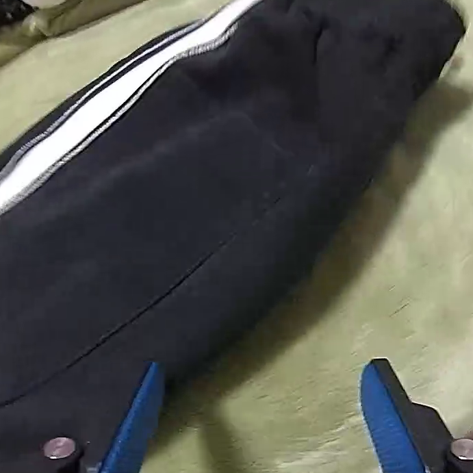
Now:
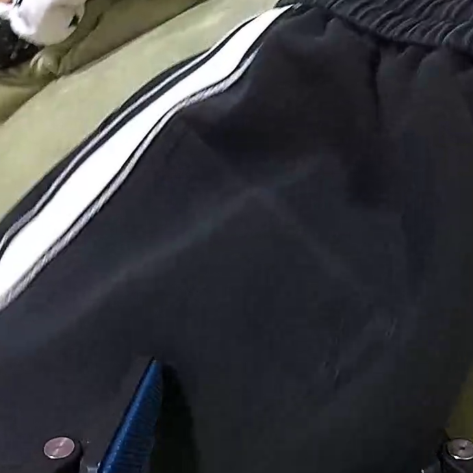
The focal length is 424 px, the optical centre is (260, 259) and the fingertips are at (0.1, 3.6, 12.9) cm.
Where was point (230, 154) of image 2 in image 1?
[212, 97]
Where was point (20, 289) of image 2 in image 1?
[31, 190]
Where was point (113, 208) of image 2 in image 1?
[115, 130]
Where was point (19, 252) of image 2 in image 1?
[30, 165]
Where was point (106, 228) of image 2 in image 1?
[109, 143]
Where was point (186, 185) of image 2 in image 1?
[173, 114]
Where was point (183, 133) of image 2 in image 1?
[180, 77]
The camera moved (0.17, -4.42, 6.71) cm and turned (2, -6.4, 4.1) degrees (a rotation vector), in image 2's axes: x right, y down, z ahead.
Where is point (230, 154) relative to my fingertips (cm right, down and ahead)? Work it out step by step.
Same point in image 1: (212, 97)
Lens distortion: too large to triangulate
Depth ≈ 16.4 cm
Right of the camera = (x − centre x) × depth ÷ focal length = (230 − 260) × 16.4 ÷ 424 = -1.2 cm
Down from the camera = (y − centre y) × depth ÷ focal length = (154 − 259) × 16.4 ÷ 424 = -4.1 cm
From the fingertips = (right, down, depth) − fingertips = (-1.2, -4.1, 16.4) − (0.1, 3.6, 12.9) = (-1.3, -7.7, 3.5) cm
Is that point where the fingertips would close? no
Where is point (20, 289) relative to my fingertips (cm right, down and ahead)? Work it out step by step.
Same point in image 1: (31, 190)
Lens distortion: too large to triangulate
Depth ≈ 19.8 cm
Right of the camera ≈ -12.7 cm
Down from the camera ≈ 1.5 cm
From the fingertips = (right, down, depth) − fingertips = (-12.7, 1.5, 19.8) − (0.1, 3.6, 12.9) = (-12.8, -2.1, 6.9) cm
Is that point where the fingertips would close? no
